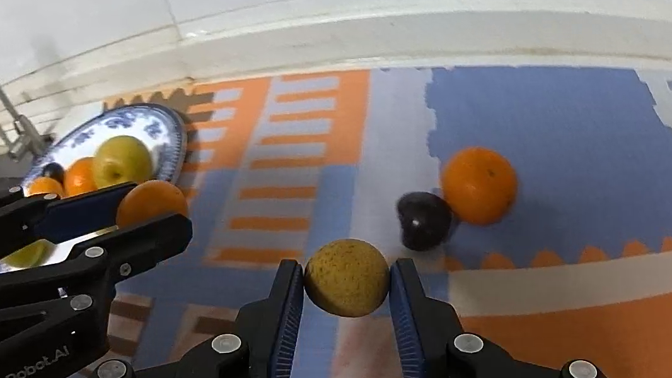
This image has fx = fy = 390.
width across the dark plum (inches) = 1.1
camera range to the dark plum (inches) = 7.3
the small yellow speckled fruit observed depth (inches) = 4.2
